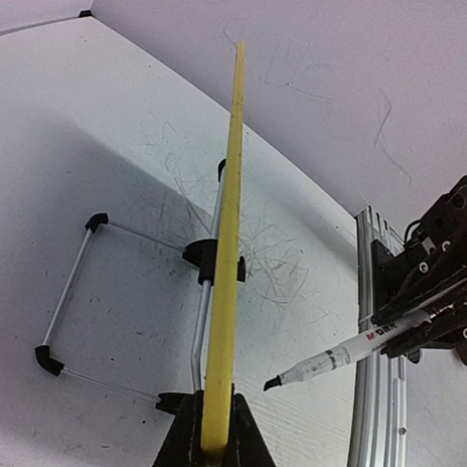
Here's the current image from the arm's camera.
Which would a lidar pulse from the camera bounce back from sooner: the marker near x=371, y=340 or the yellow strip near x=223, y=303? The yellow strip.
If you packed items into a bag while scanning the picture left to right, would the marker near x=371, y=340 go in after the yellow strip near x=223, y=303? Yes.
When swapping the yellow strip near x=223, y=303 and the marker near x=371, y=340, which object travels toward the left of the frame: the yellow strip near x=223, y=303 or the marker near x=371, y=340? The marker.
